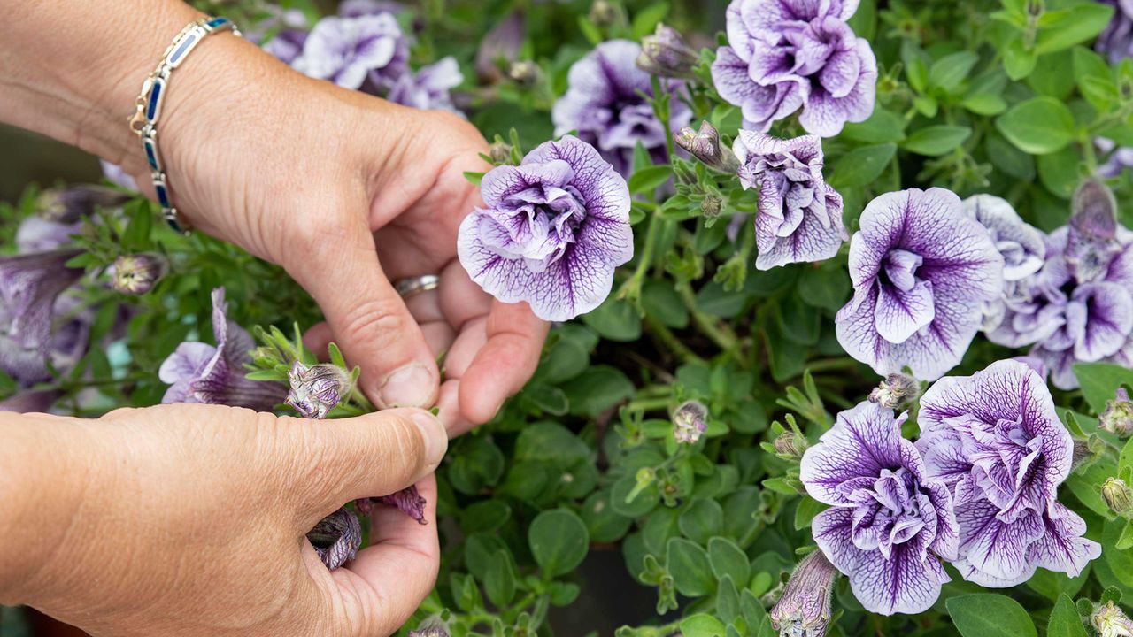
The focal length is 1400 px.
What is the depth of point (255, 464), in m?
0.416
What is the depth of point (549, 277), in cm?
47.2
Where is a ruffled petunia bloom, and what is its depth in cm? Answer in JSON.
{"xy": [1003, 474], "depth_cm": 41.7}
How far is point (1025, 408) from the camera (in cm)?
41.7
